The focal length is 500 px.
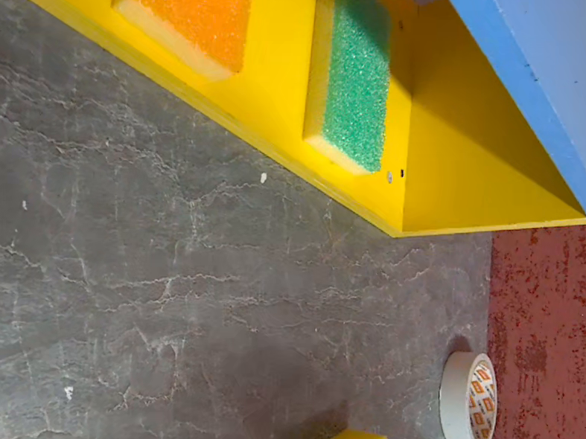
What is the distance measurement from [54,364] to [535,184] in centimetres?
36.0

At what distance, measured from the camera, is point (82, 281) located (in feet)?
0.697

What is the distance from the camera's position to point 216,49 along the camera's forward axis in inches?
10.11

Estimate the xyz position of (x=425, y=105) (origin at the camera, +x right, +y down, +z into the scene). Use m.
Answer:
(0.103, -0.089, 0.494)

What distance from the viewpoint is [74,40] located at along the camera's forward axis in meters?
0.222

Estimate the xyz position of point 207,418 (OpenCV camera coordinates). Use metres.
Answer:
(-0.048, 0.105, 0.273)

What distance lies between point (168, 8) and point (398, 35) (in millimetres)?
293

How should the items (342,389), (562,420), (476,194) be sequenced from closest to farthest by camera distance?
(342,389)
(476,194)
(562,420)

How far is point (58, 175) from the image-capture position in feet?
0.681

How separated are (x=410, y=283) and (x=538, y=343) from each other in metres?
0.286

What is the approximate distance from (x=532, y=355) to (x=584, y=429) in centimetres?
8.9

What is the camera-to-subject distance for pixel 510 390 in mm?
712

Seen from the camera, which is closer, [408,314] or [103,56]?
[103,56]

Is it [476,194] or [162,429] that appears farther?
[476,194]

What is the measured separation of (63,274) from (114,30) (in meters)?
0.109

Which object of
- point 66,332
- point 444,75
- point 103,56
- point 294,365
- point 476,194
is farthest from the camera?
point 444,75

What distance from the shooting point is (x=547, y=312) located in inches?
28.36

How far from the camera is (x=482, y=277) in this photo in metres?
0.680

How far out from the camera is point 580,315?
2.308ft

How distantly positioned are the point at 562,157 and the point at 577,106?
2.5 cm

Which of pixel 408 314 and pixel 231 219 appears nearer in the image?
pixel 231 219

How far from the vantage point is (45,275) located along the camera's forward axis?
197 millimetres

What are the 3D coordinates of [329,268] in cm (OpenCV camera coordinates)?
(2.2, 3.5, 39.4)
